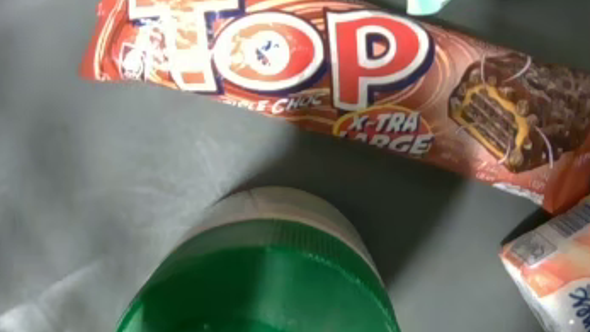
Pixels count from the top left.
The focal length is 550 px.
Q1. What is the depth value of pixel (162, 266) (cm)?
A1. 12.5 centimeters.

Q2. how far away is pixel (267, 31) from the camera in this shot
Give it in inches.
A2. 6.7 inches.

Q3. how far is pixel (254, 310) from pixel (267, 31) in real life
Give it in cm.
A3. 9.0 centimeters.

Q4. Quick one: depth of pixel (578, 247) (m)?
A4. 0.171 meters.

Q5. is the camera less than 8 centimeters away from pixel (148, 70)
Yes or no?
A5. No.

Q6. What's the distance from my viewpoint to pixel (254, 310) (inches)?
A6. 4.5 inches.

